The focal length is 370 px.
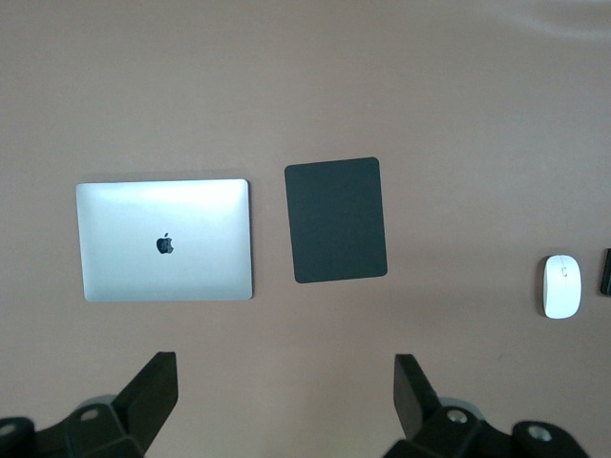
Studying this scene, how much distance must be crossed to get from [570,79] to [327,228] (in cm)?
48.4

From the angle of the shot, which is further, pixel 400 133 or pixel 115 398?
pixel 400 133

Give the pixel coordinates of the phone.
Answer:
(607, 272)

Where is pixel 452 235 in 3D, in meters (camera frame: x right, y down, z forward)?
(0.252, 0.004, 0.649)

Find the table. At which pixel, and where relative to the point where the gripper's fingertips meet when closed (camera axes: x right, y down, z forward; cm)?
[284, 382], offset (-3.3, 21.1, 51.2)

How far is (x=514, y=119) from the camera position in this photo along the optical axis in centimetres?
63.1

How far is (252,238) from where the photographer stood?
654 millimetres

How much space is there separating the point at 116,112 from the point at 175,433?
59.5 centimetres

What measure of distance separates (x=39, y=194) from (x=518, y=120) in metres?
0.850

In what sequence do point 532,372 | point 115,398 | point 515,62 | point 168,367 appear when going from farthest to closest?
point 532,372, point 515,62, point 168,367, point 115,398

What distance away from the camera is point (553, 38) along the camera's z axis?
619 millimetres

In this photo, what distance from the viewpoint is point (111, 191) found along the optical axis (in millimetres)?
645

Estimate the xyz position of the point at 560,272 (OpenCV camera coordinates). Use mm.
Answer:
(433, 67, 629)

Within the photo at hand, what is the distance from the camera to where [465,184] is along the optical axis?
64.1cm

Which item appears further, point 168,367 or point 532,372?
point 532,372

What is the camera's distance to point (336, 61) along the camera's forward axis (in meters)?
0.627

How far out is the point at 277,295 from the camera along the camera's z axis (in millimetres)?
662

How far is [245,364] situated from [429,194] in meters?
0.448

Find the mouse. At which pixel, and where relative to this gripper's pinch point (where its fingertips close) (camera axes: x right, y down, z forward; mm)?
(562, 285), offset (446, 28, 465)

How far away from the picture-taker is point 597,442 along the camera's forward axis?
67.7cm
